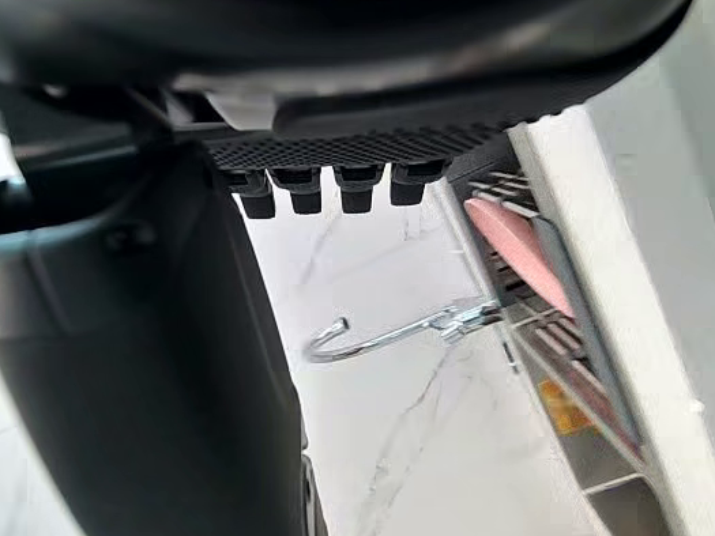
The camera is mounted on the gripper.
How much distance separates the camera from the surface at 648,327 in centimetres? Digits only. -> 25.1
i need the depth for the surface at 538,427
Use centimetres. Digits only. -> 85.6
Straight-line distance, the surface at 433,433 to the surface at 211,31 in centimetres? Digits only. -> 93.3
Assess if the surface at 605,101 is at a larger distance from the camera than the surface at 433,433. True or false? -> false
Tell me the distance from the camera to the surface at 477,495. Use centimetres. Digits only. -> 91.5
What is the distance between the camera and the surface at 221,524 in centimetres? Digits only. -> 6.0
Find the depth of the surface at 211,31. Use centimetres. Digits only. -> 4.5
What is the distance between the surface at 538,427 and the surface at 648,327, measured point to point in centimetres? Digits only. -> 70.1
